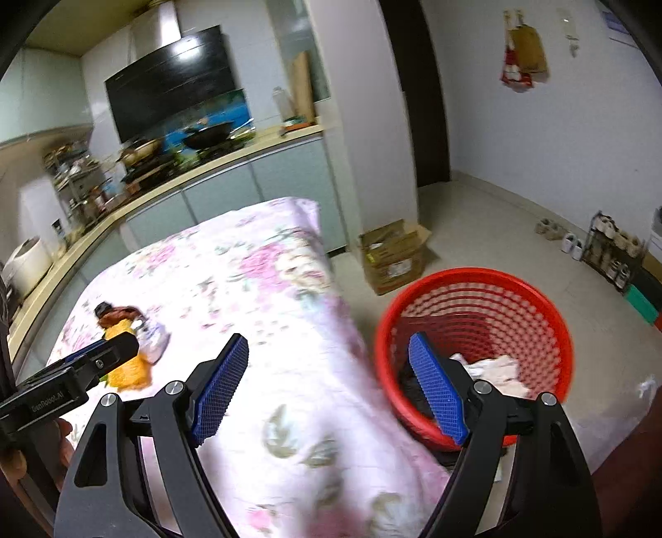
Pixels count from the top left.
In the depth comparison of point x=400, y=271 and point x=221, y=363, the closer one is point x=221, y=363.
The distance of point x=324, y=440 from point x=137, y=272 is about 52.0 cm.
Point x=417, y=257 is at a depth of 115.5 cm.
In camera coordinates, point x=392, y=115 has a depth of 91.1 cm.
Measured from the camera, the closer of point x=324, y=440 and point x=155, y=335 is point x=324, y=440.
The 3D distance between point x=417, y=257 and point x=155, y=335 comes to 111.1 cm.
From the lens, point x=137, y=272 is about 44.3 cm away.
